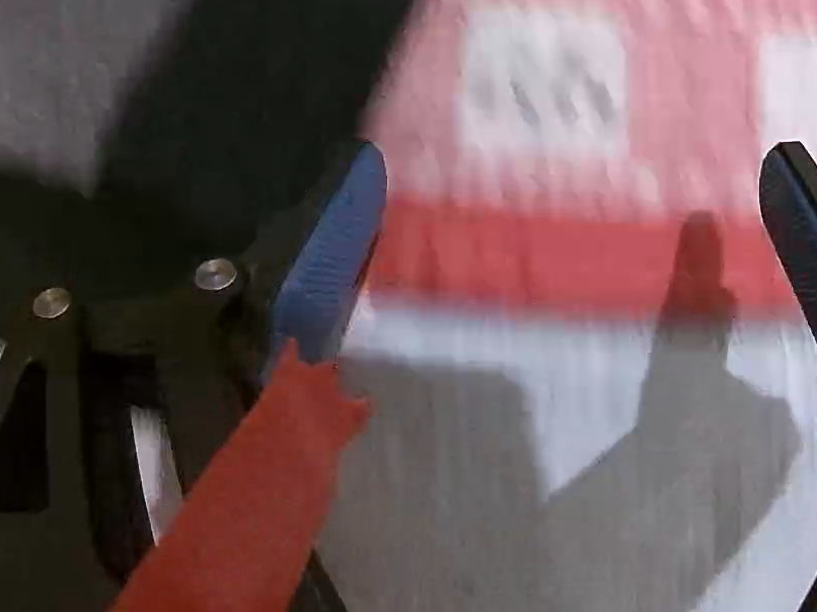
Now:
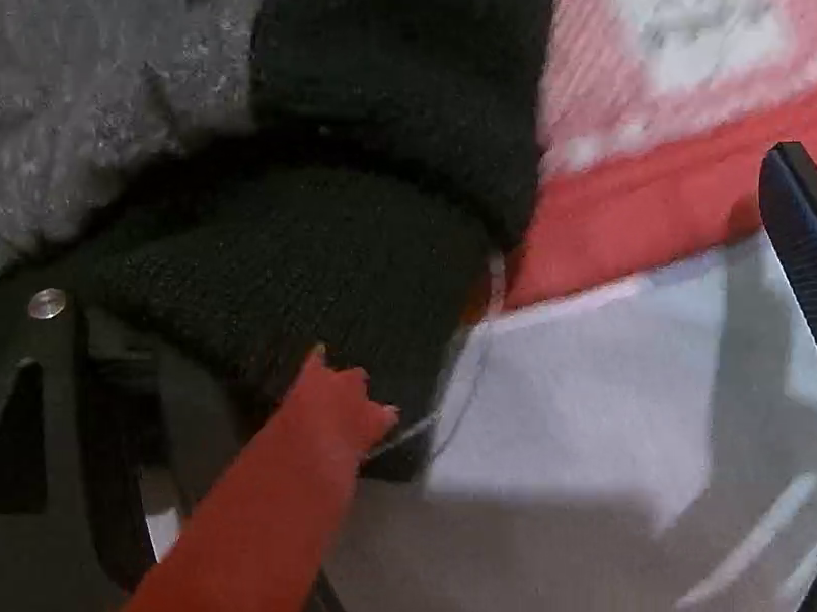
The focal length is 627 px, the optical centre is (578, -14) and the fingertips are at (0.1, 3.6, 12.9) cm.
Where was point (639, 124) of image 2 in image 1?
[438, 168]
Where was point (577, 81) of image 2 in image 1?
[401, 106]
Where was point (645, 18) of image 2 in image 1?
[488, 71]
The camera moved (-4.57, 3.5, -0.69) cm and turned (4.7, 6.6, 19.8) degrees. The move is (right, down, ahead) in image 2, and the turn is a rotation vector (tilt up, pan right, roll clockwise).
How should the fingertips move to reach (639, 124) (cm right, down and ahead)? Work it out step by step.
In image 1: (438, 168)
Lens distortion: small
With the camera's turn undone = (438, 168) rotated by (-4.7, -6.6, -19.8) degrees = (440, 282)
Parallax in x = 440 - 639 = -199 px
Pixels from centre = 440 - 578 = -138 px
Depth = (focal length * move right - pixels from centre * move ahead) / parallax = (627 * (-4.57) - (-138) * (-0.69)) / (-199) = (-2865.39 - 95.22) / (-199) = -2960.61 / (-199) = 14.9 cm
Right of the camera = (x - centre x) * depth / focal length = (639 - 578) * 14.9 / 627 = 1.4 cm
Down from the camera = (y - centre y) * depth / focal length = (124 - (-14)) * 14.9 / 627 = 3.3 cm
From the fingertips = (right, down, depth) - fingertips = (1.4, 3.3, 14.9) - (0.1, 3.6, 12.9) = (1.3, -0.3, 2.0) cm
Is that point where the fingertips would close? no
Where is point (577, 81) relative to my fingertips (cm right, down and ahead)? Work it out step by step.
In image 1: (401, 106)
Lens distortion: small
With the camera's turn undone = (401, 106) rotated by (-4.7, -6.6, -19.8) degrees = (381, 234)
Parallax in x = 381 - 577 = -196 px
Pixels from centre = 381 - 578 = -197 px
Depth = (focal length * move right - pixels from centre * move ahead) / parallax = (627 * (-4.57) - (-197) * (-0.69)) / (-196) = (-2865.39 - 135.93) / (-196) = -3001.32 / (-196) = 15.3 cm
Right of the camera = (x - centre x) * depth / focal length = (577 - 578) * 15.3 / 627 = 0.0 cm
Down from the camera = (y - centre y) * depth / focal length = (81 - (-14)) * 15.3 / 627 = 2.3 cm
From the fingertips = (right, down, depth) - fingertips = (0.0, 2.3, 15.3) - (0.1, 3.6, 12.9) = (-0.1, -1.3, 2.4) cm
Is that point where the fingertips would close? no
